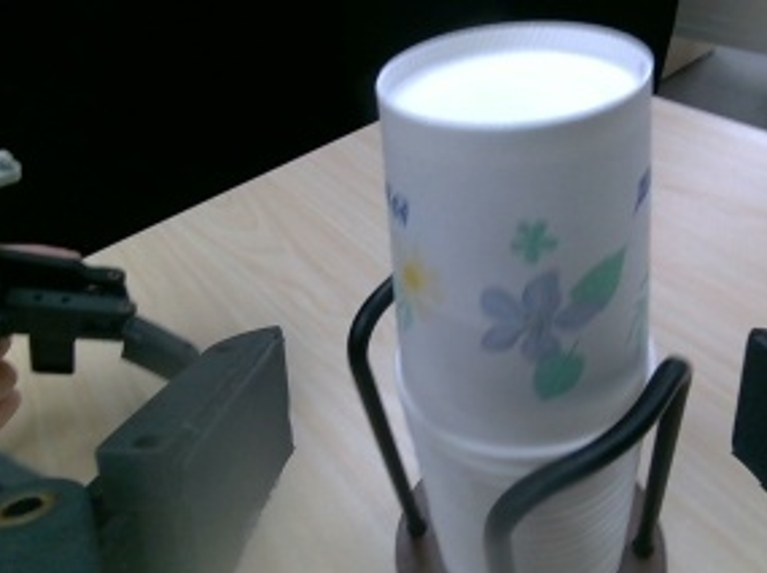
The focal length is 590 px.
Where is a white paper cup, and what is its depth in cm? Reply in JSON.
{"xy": [512, 100], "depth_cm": 11.1}
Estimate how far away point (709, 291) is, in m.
0.34
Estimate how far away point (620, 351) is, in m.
0.14
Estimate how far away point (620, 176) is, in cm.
11.5
